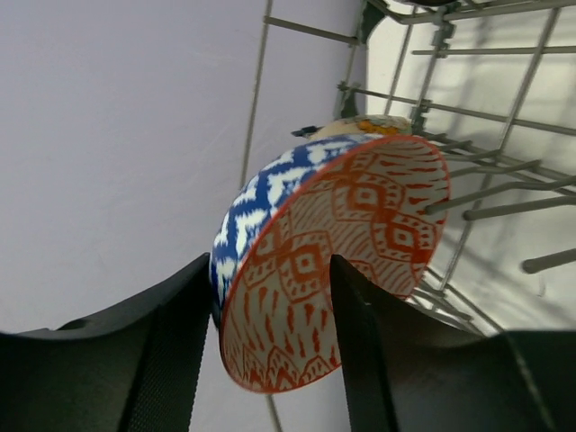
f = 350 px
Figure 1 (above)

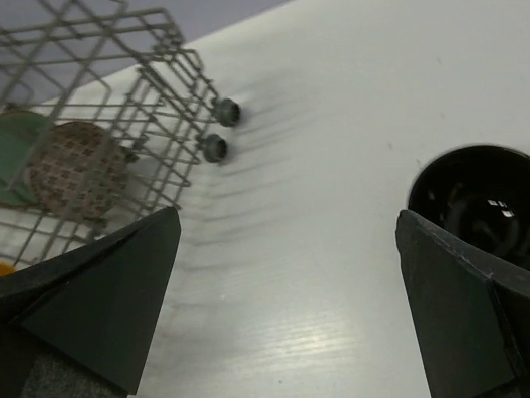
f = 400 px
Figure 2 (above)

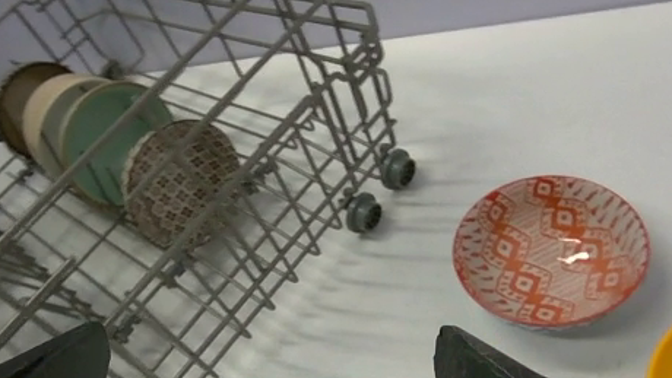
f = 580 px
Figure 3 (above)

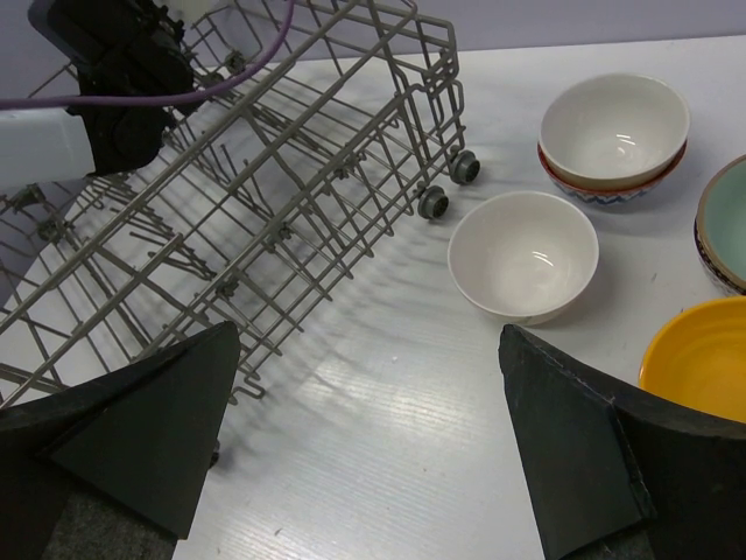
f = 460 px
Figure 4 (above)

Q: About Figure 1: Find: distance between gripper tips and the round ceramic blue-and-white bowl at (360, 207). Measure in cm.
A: 5.2
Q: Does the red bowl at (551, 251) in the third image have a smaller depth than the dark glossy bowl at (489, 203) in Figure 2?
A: nope
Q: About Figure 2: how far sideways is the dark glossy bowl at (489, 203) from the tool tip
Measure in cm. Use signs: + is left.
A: -16.7
